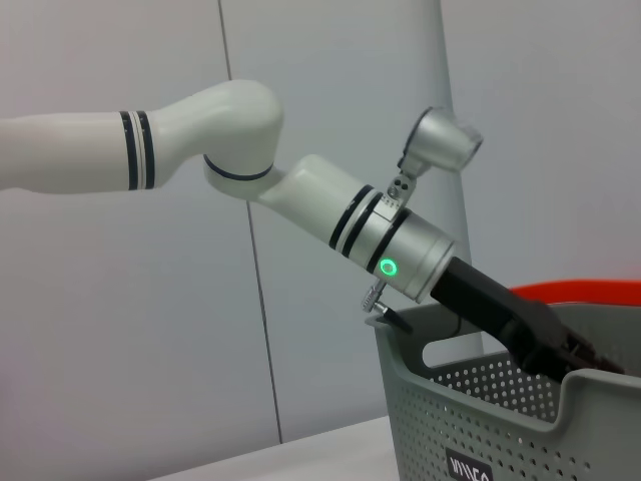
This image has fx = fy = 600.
For point 77,434 and point 28,165, how much farther from the camera is the first? Roughly is fine.
0.34 meters.
What depth does the camera see point 544,136 at? Roughly is fine.
0.76 meters.
what depth is point 305,34 at
Roughly is fine.
0.88 meters.
Which object has the greater depth, point 516,291 or point 207,52?
Point 207,52.
